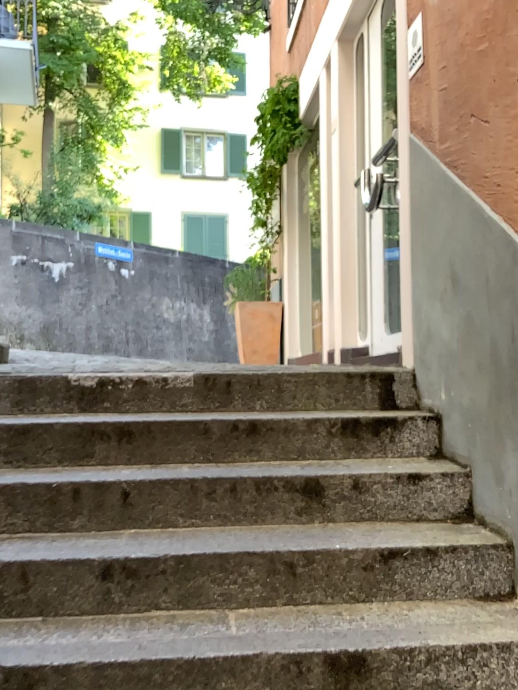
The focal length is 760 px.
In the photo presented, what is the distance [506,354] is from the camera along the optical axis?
220 cm

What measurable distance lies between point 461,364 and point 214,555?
41.7 inches

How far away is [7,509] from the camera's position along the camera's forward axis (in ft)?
7.81

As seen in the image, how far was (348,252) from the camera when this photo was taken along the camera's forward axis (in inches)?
180

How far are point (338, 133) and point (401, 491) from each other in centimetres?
285

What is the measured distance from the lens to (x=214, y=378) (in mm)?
3049

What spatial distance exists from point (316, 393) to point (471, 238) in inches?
35.1

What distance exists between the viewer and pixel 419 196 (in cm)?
305

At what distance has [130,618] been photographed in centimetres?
198

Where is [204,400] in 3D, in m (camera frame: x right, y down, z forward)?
(-0.21, 0.21, 2.94)

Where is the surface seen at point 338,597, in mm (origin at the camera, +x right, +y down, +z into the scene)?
(219, 698, 2094)

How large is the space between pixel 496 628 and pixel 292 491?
79 centimetres

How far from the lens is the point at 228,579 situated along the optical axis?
213 cm

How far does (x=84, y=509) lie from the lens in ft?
7.80

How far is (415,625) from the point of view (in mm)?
1930

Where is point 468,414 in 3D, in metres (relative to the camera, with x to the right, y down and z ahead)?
(0.70, 0.23, 2.51)

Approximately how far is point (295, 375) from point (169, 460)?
72cm

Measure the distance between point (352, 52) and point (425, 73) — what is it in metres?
1.49
